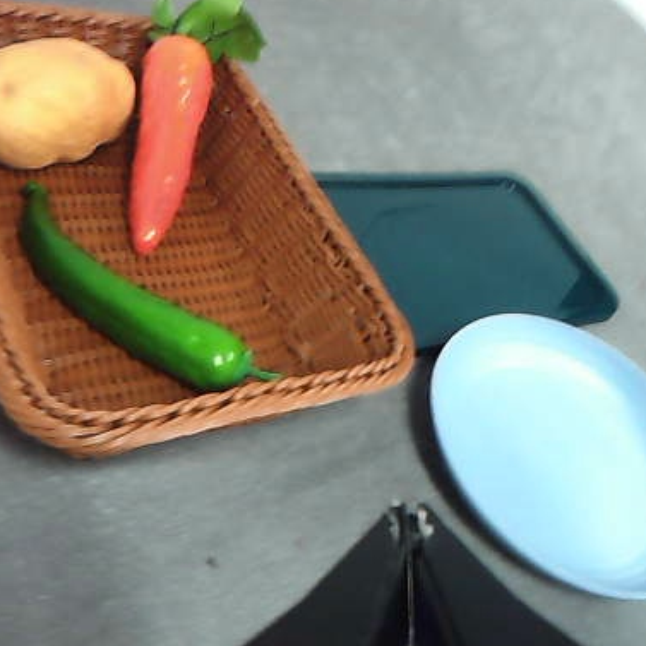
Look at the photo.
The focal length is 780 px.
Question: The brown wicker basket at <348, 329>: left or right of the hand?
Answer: left

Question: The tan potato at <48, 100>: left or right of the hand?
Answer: left

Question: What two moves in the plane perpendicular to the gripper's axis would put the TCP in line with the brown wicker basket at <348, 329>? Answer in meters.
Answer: 0.033 meters left and 0.052 meters down

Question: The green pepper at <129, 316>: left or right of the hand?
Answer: left

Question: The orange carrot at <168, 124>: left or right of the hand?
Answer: left

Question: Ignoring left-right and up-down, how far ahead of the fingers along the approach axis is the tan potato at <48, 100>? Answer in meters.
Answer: 0.313 meters

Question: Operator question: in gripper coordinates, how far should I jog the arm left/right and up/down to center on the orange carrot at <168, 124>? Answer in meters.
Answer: 0.137 meters left and 0.049 meters up

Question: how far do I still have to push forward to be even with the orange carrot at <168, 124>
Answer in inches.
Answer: 13.7 inches

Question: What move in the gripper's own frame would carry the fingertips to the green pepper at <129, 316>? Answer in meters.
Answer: 0.135 meters left, 0.034 meters down and 0.245 meters forward

